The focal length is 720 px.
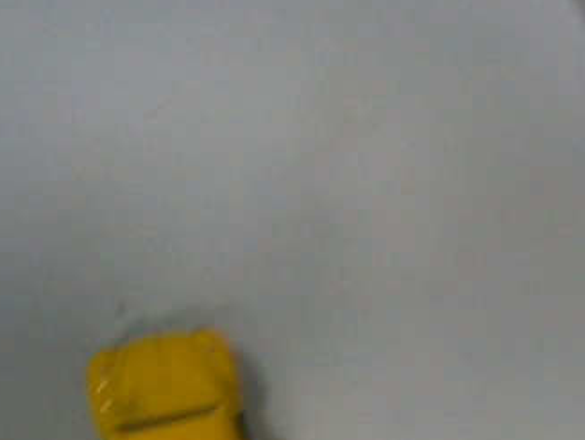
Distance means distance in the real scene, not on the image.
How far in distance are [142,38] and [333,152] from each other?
11.0 cm

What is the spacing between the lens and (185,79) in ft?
1.122

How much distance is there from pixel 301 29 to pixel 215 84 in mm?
59

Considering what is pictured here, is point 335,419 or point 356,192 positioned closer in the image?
point 335,419

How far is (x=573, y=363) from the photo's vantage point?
27.6cm

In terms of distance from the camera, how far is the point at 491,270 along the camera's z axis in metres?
0.298

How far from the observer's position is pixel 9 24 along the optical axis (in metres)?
0.351

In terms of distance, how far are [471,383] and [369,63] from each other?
0.172 meters

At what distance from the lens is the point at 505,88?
36.3 centimetres

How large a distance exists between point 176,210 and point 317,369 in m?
0.090

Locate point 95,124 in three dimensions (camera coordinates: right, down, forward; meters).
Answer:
(-0.085, -0.041, 0.321)

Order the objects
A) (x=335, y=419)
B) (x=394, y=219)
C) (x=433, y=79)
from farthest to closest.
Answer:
(x=433, y=79)
(x=394, y=219)
(x=335, y=419)

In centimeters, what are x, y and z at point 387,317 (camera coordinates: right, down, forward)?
(3.8, 3.9, 28.0)

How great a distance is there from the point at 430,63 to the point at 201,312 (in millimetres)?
181

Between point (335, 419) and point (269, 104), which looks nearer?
point (335, 419)

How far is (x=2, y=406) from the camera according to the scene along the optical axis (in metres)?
0.242

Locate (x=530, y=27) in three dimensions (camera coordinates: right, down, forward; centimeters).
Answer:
(12.9, -10.3, 39.2)

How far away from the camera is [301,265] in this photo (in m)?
0.290

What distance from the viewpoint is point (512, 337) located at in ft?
0.919

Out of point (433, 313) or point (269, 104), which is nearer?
point (433, 313)

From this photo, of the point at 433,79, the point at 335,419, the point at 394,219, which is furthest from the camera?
the point at 433,79

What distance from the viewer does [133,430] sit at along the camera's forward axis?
0.210m
